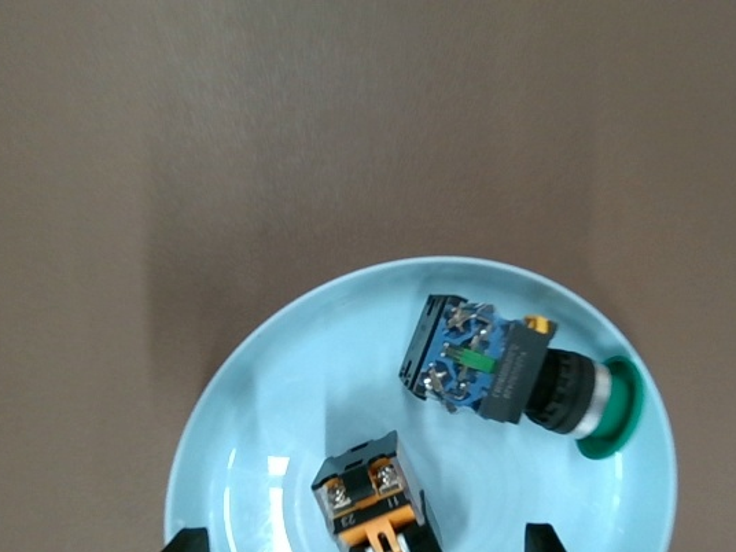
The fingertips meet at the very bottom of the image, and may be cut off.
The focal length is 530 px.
Input: Work out where to send the fingers, relative to themselves, to reach the orange switch located at (387, 543). Use a full sentence.
Output: To land the fingertips on the orange switch located at (387, 543), translate the gripper 0.2in right, 0.1in down and 0.0in back.
Input: How long is a straight line from the fingertips to the blue-and-teal switch located at (510, 372)? Use a full sentence.
Output: The blue-and-teal switch located at (510, 372) is located 2.6in from the end effector's fingertips.
